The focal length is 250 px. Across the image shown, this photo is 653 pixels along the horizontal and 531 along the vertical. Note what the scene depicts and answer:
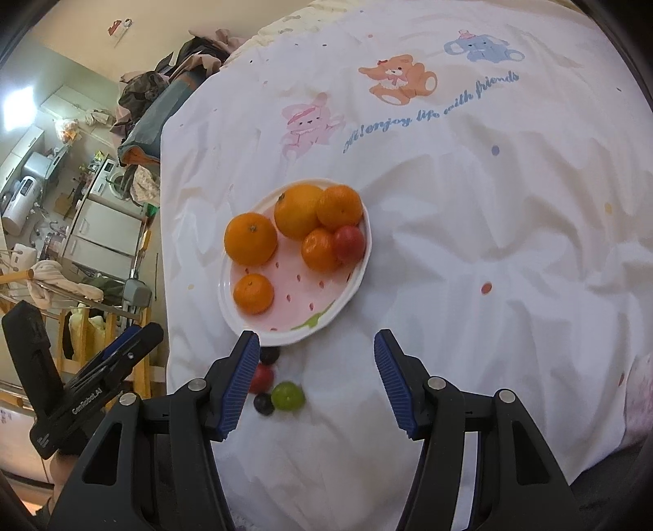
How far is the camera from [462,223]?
0.187 metres

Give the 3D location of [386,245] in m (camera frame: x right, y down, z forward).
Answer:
(0.062, -0.023, 0.216)

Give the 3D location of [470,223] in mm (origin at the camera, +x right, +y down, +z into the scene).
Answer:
(131, -41, 184)

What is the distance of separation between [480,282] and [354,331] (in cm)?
11.5

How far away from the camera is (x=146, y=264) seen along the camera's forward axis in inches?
75.50

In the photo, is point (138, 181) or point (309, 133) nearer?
point (309, 133)

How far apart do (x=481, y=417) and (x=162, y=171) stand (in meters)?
0.641

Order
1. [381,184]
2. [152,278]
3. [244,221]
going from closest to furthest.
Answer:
[381,184] < [244,221] < [152,278]

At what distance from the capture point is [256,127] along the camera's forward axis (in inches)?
16.20

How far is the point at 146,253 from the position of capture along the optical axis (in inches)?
78.83

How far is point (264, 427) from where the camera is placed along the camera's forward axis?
0.223m

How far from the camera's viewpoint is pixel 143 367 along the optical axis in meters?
1.145

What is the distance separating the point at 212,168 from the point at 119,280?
218.3cm

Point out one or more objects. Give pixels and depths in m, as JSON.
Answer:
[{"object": "red tomato", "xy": [261, 378], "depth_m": 0.238}, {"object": "green grape", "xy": [288, 395], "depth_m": 0.210}]

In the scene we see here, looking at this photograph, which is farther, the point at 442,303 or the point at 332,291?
the point at 332,291

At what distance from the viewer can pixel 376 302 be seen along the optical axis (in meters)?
0.211

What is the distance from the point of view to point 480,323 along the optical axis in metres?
0.152

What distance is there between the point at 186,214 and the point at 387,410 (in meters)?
0.452
